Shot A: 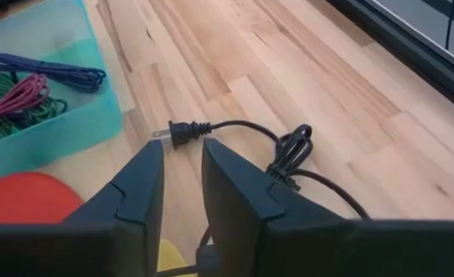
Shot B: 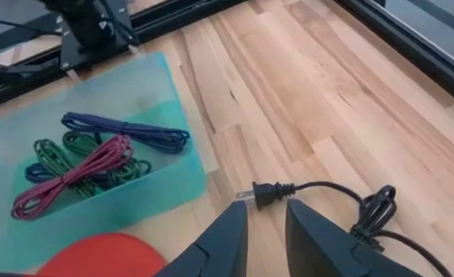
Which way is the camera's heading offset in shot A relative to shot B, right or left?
Right

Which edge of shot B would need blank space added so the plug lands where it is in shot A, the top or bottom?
Bottom

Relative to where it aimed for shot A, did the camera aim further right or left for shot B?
Left

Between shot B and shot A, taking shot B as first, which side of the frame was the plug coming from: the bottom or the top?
The bottom

